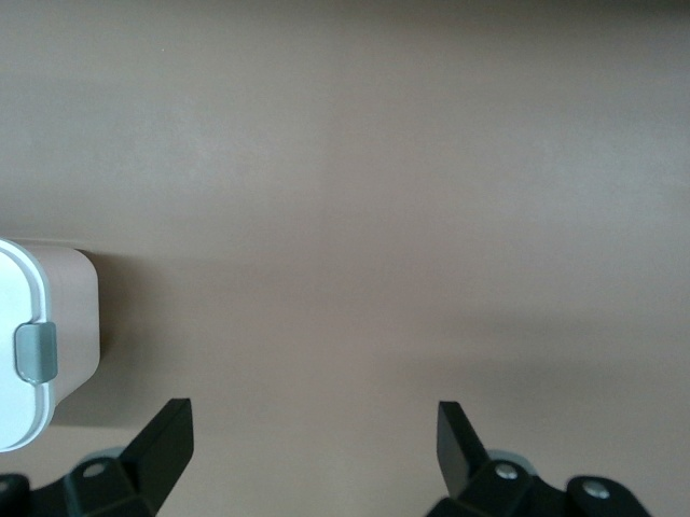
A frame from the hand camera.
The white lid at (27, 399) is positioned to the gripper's left.
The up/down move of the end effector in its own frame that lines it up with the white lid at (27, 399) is 114 mm down.
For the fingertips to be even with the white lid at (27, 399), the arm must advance 255 mm.
